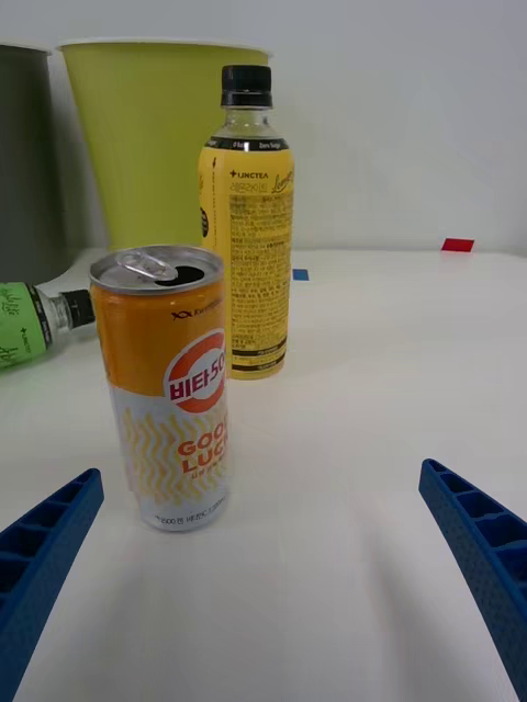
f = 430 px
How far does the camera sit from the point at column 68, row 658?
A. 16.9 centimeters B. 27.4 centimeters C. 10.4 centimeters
A
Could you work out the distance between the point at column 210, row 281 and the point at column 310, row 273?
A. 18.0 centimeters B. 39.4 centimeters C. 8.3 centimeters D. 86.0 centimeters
B
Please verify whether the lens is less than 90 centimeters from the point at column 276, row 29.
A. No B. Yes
B
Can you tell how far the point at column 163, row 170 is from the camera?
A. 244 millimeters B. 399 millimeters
B
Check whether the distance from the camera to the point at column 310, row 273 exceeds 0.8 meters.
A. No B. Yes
A
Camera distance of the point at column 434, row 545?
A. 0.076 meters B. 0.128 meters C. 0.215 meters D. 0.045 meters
C
